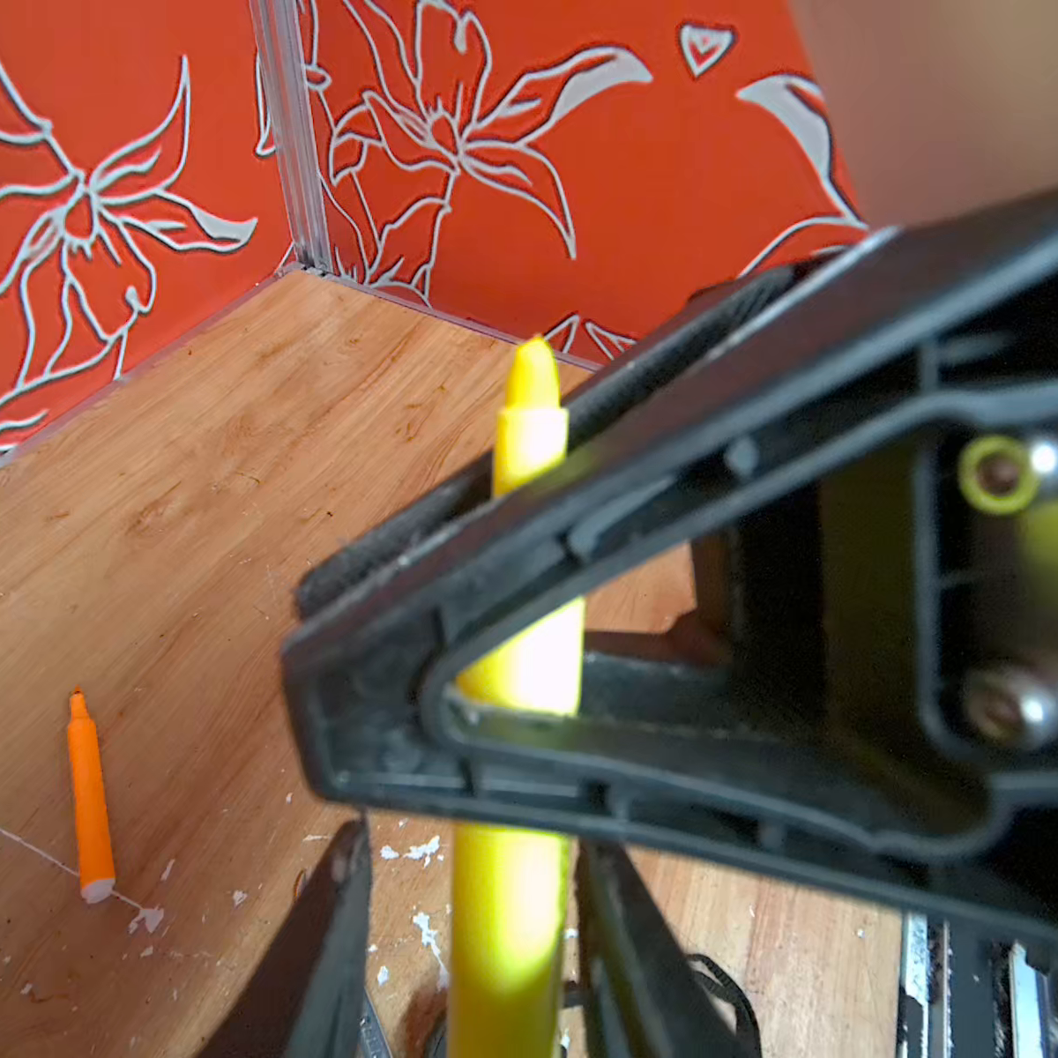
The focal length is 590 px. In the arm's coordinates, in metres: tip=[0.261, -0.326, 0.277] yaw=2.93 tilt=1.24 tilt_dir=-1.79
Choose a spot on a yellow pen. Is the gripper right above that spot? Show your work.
Yellow pen: at (510, 865)
Spot straight below the gripper: (458, 852)
Error right in the picture ~ 0.007 m
Error up in the picture ~ -0.007 m
Picture right, in the arm's axes = (cos(yaw), sin(yaw)) = (cos(2.93), sin(2.93)) = (-0.978, 0.210)
Picture up, in the arm's axes = (-sin(yaw), cos(yaw)) = (-0.210, -0.978)
Move = error right * picture right + error up * picture up = 0.007 * (-0.978, 0.210) + (-0.007) * (-0.210, -0.978) = (-0.005, 0.008) m
New position = tip + move = (0.261, -0.326) + (-0.005, 0.008) = (0.256, -0.318) m
Length of the move = sqrt((-0.005)**2 + 0.008**2) = 0.009 m
Lined up (within 0.02 m)? 0.009 < 0.02, so yes
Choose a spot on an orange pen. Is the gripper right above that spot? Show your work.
Orange pen: at (81, 729)
Spot straight below the gripper: (458, 852)
Error right in the picture ~ -0.226 m
Error up in the picture ~ 0.134 m
Picture right, in the arm's axes = (cos(yaw), sin(yaw)) = (cos(2.93), sin(2.93)) = (-0.978, 0.210)
Picture up, in the arm's axes = (-sin(yaw), cos(yaw)) = (-0.210, -0.978)
Move = error right * picture right + error up * picture up = -0.226 * (-0.978, 0.210) + 0.134 * (-0.210, -0.978) = (0.193, -0.179) m
New position = tip + move = (0.261, -0.326) + (0.193, -0.179) = (0.454, -0.505) m
Length of the move = sqrt(0.193**2 + (-0.179)**2) = 0.263 m
Lined up (within 0.02 m)? 0.263 >= 0.02, so no
